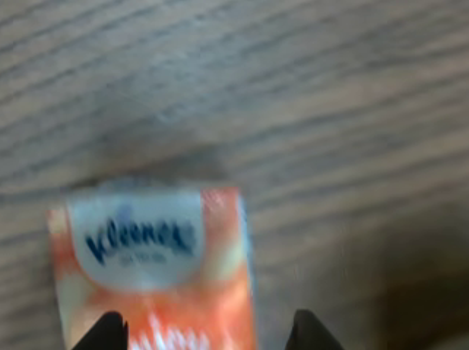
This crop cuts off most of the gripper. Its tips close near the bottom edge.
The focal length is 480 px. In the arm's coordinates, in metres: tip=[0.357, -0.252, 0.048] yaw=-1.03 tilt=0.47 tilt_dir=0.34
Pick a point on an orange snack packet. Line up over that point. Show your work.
Orange snack packet: at (149, 242)
Spot straight below the gripper: (186, 299)
Error right in the image: about -0.010 m
Error up in the image: about 0.015 m
Image right, in the arm's axes = (cos(yaw), sin(yaw)) = (cos(-1.03), sin(-1.03)) = (0.515, -0.857)
Image up, in the arm's axes = (-sin(yaw), cos(yaw)) = (0.857, 0.515)
Move = error right * image right + error up * image up = -0.010 * (0.515, -0.857) + 0.015 * (0.857, 0.515) = (0.008, 0.016) m
Goal = tip + move = (0.357, -0.252) + (0.008, 0.016) = (0.365, -0.236) m
Length of the move = sqrt(0.008^2 + 0.016^2) = 0.018 m
Lined up before the move (within 0.02 m)? 0.018 < 0.02, so yes
